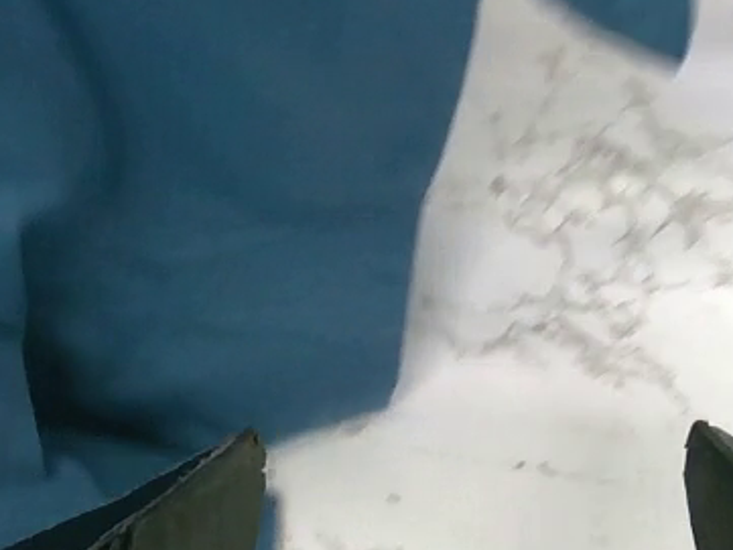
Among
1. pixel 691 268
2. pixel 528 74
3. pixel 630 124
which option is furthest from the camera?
pixel 528 74

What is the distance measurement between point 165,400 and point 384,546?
0.427 ft

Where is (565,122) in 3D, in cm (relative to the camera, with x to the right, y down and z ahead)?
(11.7, -9.0, 46.7)

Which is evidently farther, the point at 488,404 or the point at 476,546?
the point at 488,404

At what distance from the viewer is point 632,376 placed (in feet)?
1.245

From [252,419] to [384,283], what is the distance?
0.103m

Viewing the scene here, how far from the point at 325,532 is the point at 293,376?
88 millimetres

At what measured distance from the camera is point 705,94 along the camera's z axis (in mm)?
433

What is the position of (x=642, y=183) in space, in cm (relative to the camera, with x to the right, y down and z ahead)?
(15.1, -5.1, 42.5)

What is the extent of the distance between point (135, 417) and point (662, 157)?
0.306 meters

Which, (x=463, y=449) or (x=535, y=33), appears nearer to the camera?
(x=463, y=449)

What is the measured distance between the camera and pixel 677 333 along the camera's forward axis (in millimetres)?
379

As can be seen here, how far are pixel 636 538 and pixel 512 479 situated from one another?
68 millimetres

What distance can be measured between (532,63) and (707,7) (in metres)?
0.108

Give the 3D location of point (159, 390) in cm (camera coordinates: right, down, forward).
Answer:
(-9.7, 5.6, 39.2)

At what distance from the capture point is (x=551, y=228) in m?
0.439

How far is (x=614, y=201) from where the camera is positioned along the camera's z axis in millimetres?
429

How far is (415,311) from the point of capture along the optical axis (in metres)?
0.455

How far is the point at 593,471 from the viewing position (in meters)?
0.367

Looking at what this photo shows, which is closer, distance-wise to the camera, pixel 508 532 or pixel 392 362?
pixel 508 532

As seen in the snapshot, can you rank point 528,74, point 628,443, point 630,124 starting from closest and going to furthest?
point 628,443 < point 630,124 < point 528,74

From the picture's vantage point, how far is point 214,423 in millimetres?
411

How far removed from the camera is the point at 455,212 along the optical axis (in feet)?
1.552
